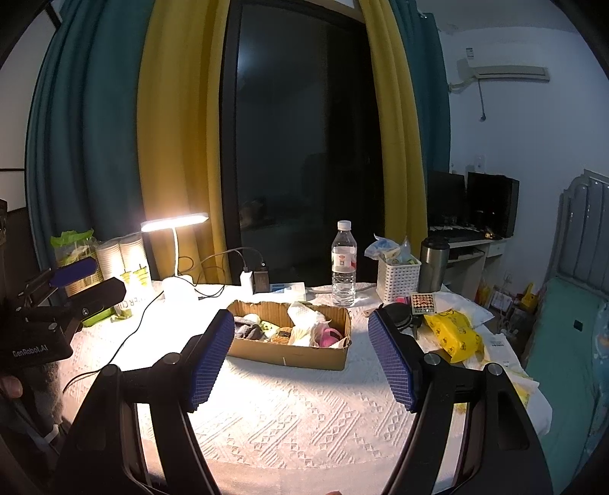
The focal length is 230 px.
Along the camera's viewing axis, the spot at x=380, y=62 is 33 in out.
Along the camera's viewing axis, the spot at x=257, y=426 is 11 in out.
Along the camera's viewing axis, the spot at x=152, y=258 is 29 in out.
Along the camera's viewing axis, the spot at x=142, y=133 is 22 in out.
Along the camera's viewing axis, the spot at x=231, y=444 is 9 in out.
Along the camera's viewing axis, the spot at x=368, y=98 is 40 in out.
